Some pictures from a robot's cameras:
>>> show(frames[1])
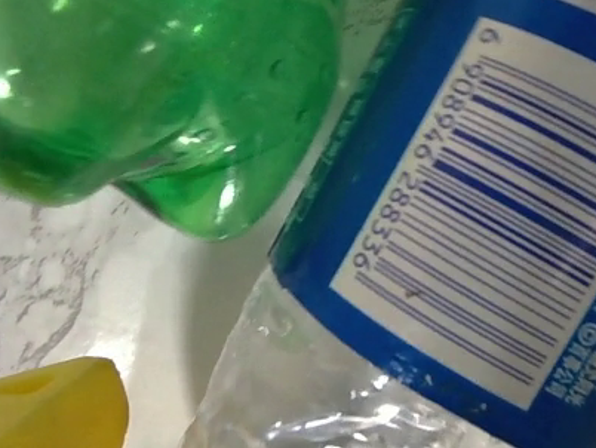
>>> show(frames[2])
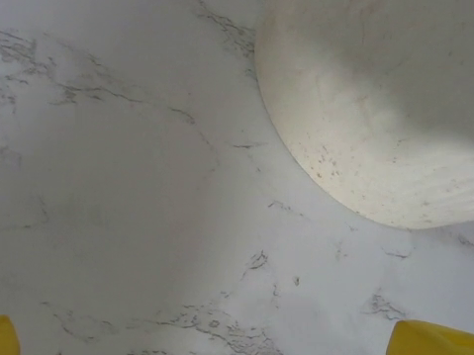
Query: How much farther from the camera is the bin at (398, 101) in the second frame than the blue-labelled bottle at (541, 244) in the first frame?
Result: 11 cm
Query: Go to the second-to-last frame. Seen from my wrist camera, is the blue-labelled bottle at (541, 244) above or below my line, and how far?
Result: up 4 cm
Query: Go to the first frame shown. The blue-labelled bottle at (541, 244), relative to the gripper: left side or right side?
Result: right
